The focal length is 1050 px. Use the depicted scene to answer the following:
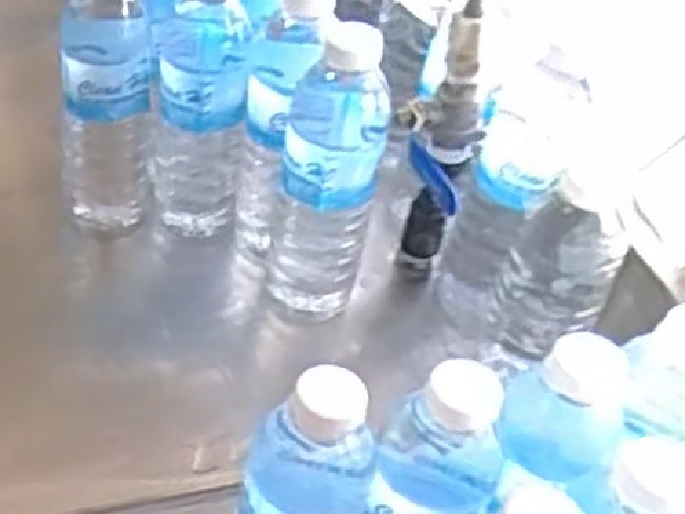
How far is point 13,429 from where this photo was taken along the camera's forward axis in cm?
63.5

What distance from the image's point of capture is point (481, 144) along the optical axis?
2.327ft

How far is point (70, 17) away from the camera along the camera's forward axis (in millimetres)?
686

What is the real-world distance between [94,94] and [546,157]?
290 mm

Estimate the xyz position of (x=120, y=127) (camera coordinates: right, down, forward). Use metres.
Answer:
(-0.150, -0.088, 0.702)

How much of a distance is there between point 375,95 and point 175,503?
267 mm

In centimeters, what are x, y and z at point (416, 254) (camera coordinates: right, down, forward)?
(4.7, -0.1, 77.1)

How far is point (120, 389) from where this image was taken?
0.67 meters

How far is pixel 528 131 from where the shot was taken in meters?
0.71

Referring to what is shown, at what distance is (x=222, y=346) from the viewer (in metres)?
0.72

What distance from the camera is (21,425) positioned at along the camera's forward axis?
0.64 metres

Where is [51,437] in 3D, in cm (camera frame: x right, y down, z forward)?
(-18.0, 11.2, 63.2)

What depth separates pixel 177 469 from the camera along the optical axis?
24.64 inches

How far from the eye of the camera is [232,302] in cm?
73.4
